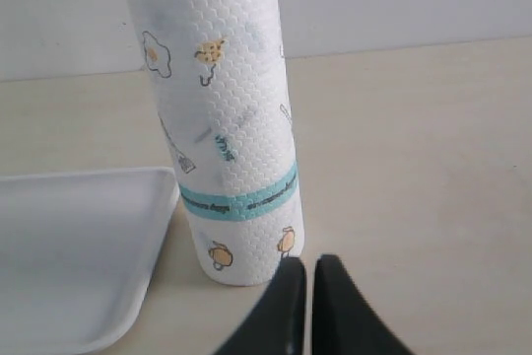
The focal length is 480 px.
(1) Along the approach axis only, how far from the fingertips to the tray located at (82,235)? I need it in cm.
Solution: 26.0cm.
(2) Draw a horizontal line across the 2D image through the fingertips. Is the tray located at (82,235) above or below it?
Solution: Above.
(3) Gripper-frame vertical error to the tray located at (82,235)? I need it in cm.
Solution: Down by 12.8cm.
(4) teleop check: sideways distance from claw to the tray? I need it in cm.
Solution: Left by 18.9cm.
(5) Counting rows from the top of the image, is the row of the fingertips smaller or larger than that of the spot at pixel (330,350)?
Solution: Smaller.
